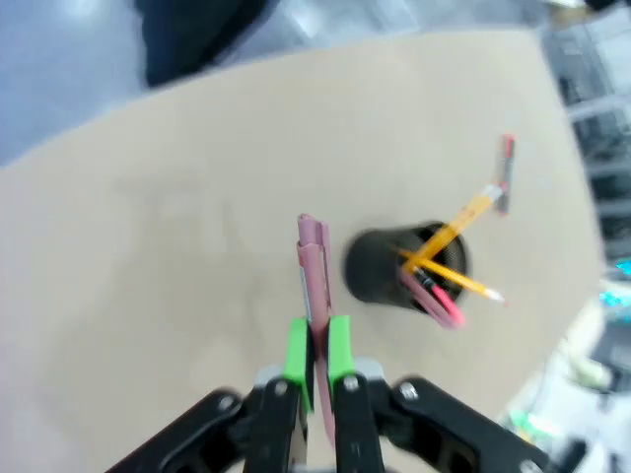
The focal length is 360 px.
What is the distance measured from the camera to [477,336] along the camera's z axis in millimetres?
456

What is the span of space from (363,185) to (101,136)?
0.274 metres

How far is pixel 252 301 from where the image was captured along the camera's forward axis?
0.334m

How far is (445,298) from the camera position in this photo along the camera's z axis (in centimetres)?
29.4

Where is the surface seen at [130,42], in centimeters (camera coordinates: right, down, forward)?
(-72.2, -76.0, 107.6)

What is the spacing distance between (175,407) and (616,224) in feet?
9.571

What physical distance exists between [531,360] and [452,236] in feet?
1.241

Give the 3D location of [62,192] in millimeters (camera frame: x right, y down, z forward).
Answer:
(-233, -45, 263)

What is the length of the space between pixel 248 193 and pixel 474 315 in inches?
13.25

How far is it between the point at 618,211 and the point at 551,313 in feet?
6.421

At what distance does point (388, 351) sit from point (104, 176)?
35.0 cm

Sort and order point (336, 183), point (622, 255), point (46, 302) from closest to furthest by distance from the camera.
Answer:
point (46, 302)
point (336, 183)
point (622, 255)

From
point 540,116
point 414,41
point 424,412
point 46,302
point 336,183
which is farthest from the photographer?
point 540,116

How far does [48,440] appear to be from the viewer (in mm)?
238

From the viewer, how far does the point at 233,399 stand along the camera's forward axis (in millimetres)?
101

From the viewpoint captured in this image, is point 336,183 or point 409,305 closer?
point 409,305

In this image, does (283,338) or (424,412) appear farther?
(283,338)

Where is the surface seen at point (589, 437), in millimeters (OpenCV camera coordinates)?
(610, 441, 555)

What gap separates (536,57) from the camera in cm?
55.7

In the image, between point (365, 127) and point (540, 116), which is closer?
point (365, 127)

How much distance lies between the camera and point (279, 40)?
1.308 m

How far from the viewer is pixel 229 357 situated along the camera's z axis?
0.322 meters

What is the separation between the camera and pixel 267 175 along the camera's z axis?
342 mm
